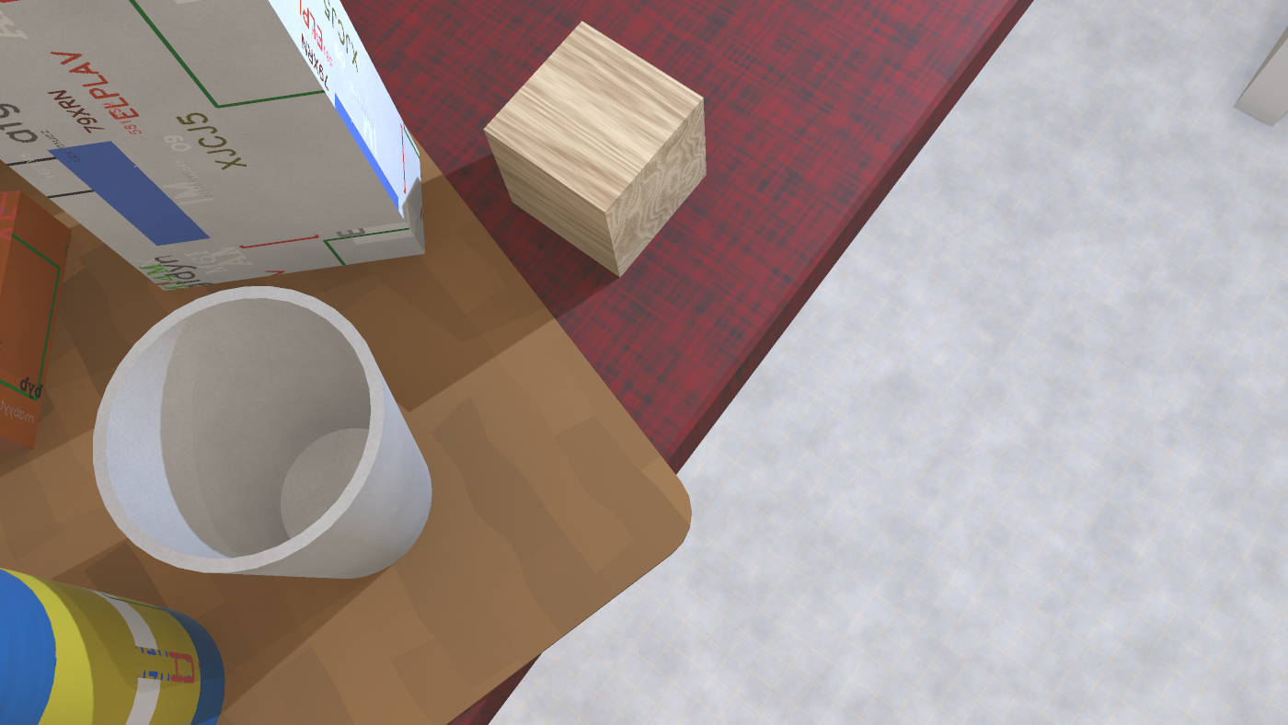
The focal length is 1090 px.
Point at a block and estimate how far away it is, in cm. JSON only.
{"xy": [601, 147], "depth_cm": 29.8}
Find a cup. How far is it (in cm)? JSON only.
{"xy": [259, 443], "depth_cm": 29.8}
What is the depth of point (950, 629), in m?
1.144
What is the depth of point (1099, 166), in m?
1.305
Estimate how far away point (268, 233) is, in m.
0.314
